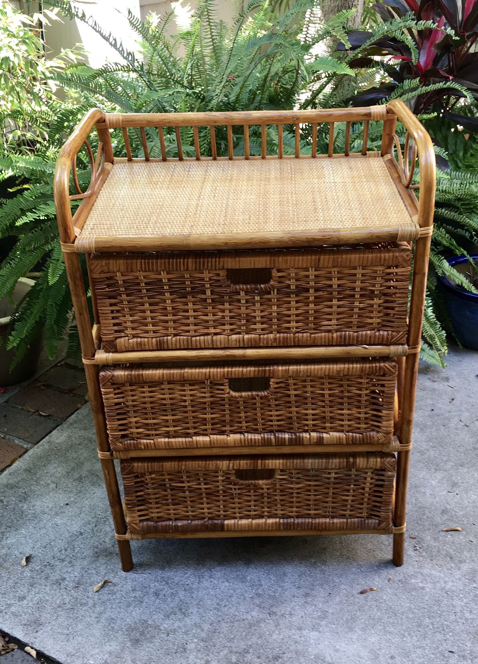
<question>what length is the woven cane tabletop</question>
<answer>About 1.5 feet.</answer>
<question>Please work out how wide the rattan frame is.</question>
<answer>About 1.8 feet.</answer>
